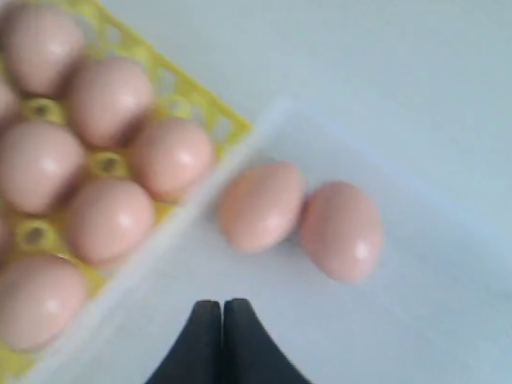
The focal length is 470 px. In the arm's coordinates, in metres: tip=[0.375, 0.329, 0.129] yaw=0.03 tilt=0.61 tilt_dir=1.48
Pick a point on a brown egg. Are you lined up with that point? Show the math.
Brown egg: pixel (342, 228)
Where the gripper would land, going straight down: (188, 329)
Offset right in the image: about 0.075 m
Offset up in the image: about 0.053 m
Image right, in the arm's axes = (cos(yaw), sin(yaw)) = (cos(0.03), sin(0.03)) = (1.000, 0.030)
Image up, in the arm's axes = (-sin(yaw), cos(yaw)) = (-0.030, 1.000)
Move = offset right * image right + offset up * image up = 0.075 * (1.000, 0.030) + 0.053 * (-0.030, 1.000) = (0.073, 0.055) m
Goal = tip + move = (0.375, 0.329) + (0.073, 0.055) = (0.448, 0.384) m
Distance to move = sqrt(0.073^2 + 0.055^2) = 0.091 m
Lined up (within 0.02 m)? 0.091 >= 0.02, so no
